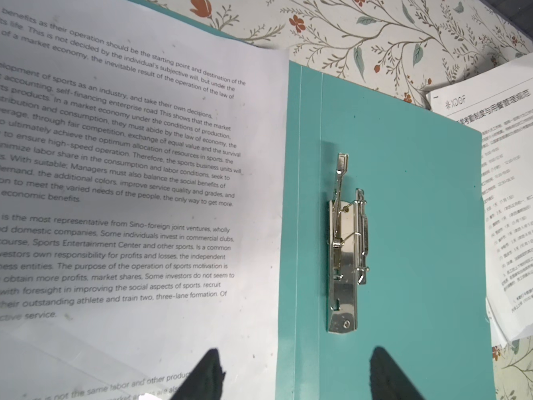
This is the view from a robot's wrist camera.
- Would you agree or disagree with calling it a mistake to say the metal clip located at (348,224) is right of the gripper from the camera's view?
- Disagree.
- If you pull the metal clip located at (348,224) toward the centre of the photo, on which side of it are you, right or left?
- Left.
